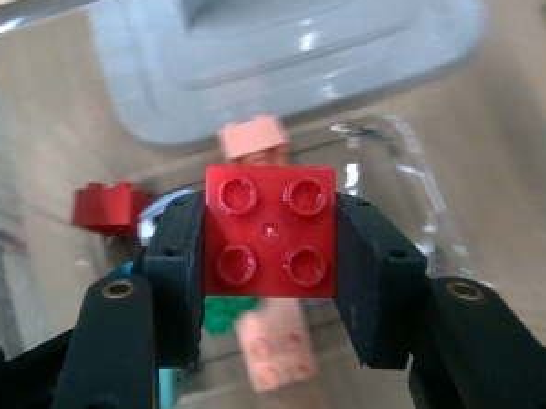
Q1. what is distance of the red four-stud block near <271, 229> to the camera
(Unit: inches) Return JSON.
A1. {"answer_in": 4.1}

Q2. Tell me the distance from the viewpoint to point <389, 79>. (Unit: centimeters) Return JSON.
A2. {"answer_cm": 25.9}

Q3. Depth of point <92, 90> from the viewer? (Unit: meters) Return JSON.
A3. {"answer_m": 0.242}

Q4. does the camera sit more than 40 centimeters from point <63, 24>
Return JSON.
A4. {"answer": false}

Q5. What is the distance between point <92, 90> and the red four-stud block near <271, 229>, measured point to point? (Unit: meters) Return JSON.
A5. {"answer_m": 0.196}

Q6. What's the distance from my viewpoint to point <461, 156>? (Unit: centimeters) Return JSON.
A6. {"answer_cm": 25.5}

